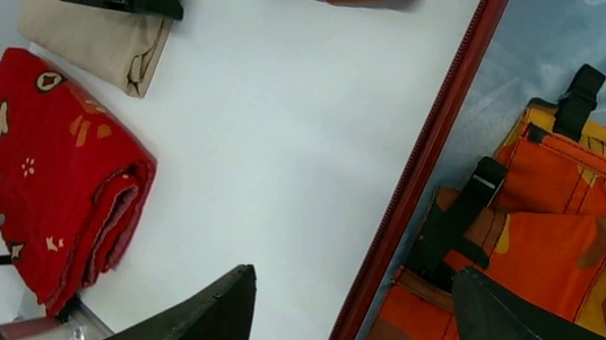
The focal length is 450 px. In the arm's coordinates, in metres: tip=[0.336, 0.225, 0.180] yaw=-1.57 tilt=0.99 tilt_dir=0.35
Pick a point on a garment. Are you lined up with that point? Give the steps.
Garment: pixel (580, 227)
Spot straight below the gripper: (439, 258)
Offset right in the picture ≈ 0.067 m
Offset up in the picture ≈ 0.015 m
Picture right, in the arm's axes = (cos(yaw), sin(yaw)) = (cos(-1.57), sin(-1.57)) = (0.001, -1.000)
Picture up, in the arm's axes = (-sin(yaw), cos(yaw)) = (1.000, 0.001)
Move = offset right × picture right + offset up × picture up = 0.067 × (0.001, -1.000) + 0.015 × (1.000, 0.001) = (0.015, -0.067) m
New position = tip + move = (0.336, 0.225) + (0.015, -0.067) = (0.351, 0.158) m
Distance to move = √(0.015² + (-0.067)²) = 0.069 m
Lined up (within 0.02 m)? 0.069 ≥ 0.02, so no
